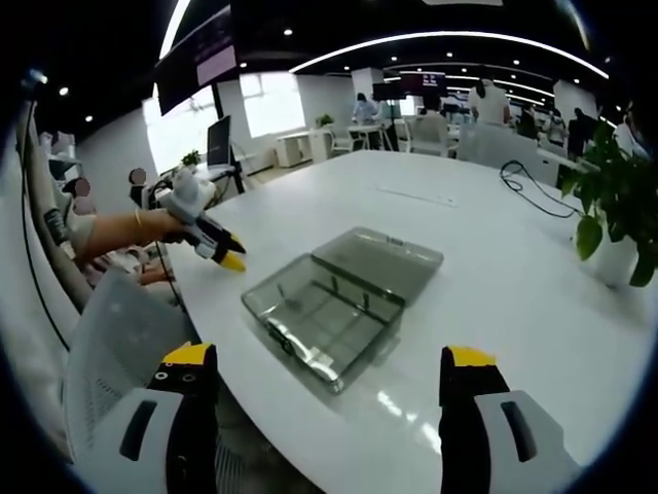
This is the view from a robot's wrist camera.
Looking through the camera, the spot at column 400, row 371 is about 0.189 meters away.
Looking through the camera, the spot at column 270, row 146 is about 4.637 meters away.
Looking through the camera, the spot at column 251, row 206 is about 0.657 meters away.
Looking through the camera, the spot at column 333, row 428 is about 0.149 meters away.
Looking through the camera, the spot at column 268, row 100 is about 4.164 meters away.
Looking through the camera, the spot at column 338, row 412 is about 0.163 meters away.
